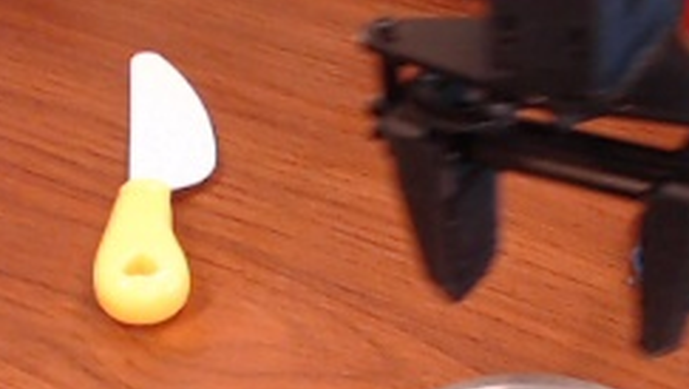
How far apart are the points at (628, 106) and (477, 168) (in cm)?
6.1
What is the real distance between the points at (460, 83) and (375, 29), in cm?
2.4
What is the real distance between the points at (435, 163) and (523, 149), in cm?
2.1
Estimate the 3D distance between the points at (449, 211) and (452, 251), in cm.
1.2
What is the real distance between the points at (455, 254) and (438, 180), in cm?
2.4
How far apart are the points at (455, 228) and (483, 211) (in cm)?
1.4
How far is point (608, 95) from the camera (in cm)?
37.1
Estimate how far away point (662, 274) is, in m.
0.384
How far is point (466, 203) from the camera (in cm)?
41.7
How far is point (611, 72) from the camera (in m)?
0.369
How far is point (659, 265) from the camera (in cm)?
38.3
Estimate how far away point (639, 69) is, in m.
0.379
